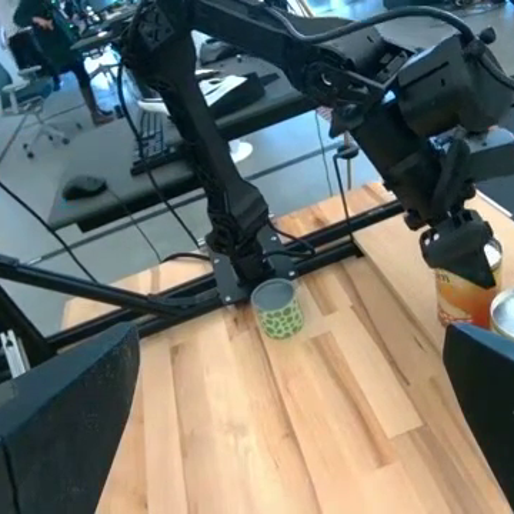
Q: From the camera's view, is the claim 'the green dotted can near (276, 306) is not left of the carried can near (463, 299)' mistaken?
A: yes
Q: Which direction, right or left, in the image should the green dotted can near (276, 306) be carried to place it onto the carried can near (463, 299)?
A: right
